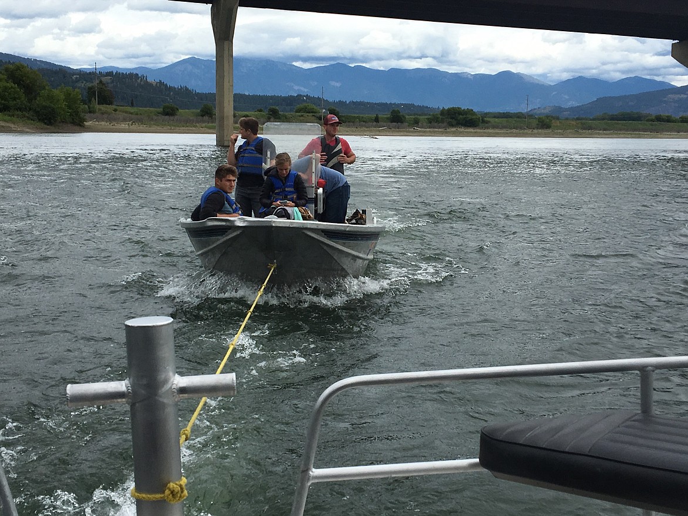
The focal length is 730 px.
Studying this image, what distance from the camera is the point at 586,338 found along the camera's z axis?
902 centimetres

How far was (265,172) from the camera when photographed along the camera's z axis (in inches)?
410

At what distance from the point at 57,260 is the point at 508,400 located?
9.37m

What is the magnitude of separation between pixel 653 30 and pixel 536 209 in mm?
30584

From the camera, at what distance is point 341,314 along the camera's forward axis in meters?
9.65

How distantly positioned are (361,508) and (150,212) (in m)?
16.2

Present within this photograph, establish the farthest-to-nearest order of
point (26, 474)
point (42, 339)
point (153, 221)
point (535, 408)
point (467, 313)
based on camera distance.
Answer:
point (153, 221)
point (467, 313)
point (42, 339)
point (535, 408)
point (26, 474)

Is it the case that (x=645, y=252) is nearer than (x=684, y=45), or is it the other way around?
(x=645, y=252)

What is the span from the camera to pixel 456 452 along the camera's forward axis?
568cm

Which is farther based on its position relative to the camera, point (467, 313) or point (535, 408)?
point (467, 313)

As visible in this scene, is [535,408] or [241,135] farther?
[241,135]

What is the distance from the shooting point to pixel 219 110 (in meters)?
50.7

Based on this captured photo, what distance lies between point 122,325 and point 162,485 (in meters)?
7.21

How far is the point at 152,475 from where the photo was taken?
2297mm

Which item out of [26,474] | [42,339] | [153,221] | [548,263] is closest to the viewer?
[26,474]

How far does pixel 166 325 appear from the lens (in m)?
2.19

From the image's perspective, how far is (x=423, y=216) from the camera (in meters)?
19.9

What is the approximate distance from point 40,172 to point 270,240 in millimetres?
24729

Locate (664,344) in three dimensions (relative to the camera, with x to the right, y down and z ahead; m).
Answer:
(3.88, 1.05, 8.79)

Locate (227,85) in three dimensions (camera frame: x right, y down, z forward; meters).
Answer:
(-8.04, -11.94, 50.09)

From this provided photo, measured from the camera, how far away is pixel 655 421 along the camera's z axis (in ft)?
8.48

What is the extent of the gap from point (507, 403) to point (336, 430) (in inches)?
67.7

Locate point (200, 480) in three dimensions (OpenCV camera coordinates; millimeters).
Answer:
(-991, 1535, 5007)
